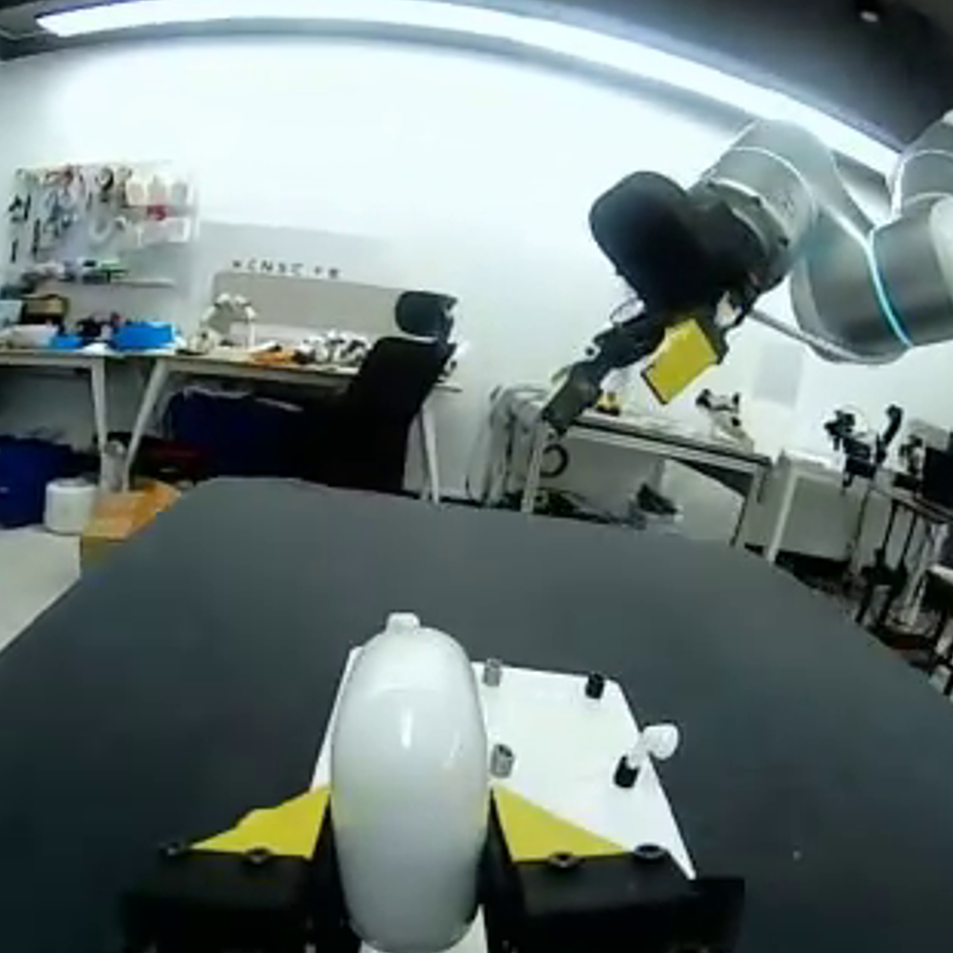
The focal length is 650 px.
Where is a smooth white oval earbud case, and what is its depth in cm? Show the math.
Pixel: (409, 752)
Edges: (332, 785), (488, 785)
Apparent span = 488 - 332 = 156 px
True span ≈ 2.6 cm
Distance = focal length × true span / apparent span = 650 × 2.6 / 156 = 10.8 cm
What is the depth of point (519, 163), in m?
2.703
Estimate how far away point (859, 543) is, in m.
3.102
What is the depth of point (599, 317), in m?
2.901
